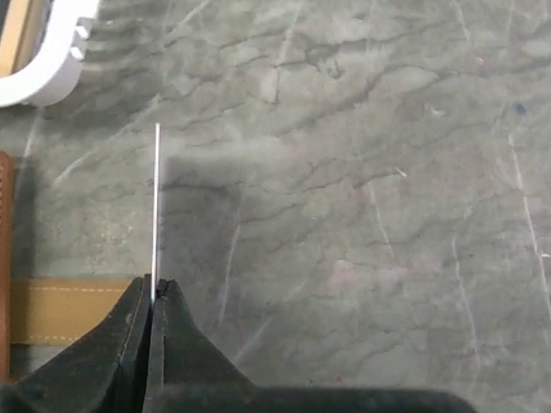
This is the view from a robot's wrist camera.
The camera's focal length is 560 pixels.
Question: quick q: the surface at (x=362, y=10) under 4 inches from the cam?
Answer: Nope

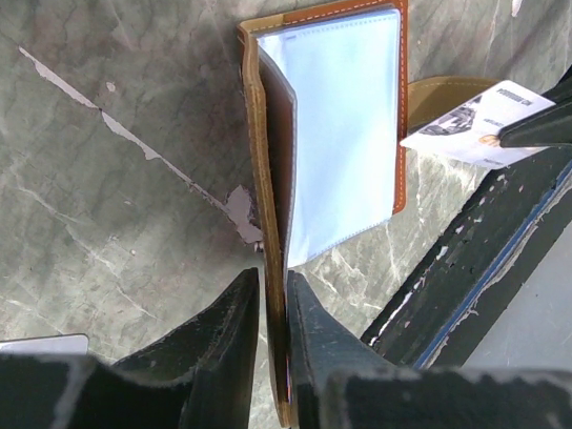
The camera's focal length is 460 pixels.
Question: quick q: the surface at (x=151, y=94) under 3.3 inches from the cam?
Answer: Nope

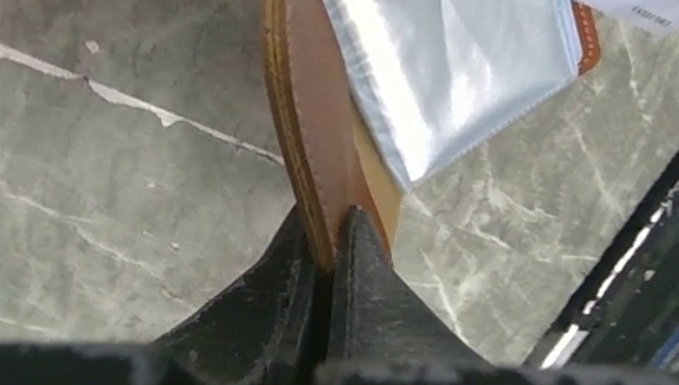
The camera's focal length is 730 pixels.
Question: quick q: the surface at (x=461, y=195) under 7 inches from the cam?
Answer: Nope

